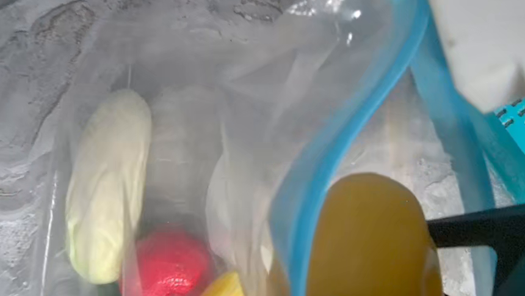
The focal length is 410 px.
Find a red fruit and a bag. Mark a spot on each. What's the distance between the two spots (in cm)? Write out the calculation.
Red fruit: pixel (167, 277), depth ~ 26.8 cm
Bag: pixel (183, 38), depth ~ 34.0 cm
Gap in the image plane ~ 16.8 cm
Depth gap = 34.0 - 26.8 = 7.2 cm
Total distance = sqrt(gap in the image plane**2 + depth gap**2) = sqrt(16.8**2 + 7.2**2) = 18.3 cm
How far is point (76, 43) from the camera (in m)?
0.342
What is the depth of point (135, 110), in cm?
29.9
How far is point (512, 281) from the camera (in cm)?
9.7
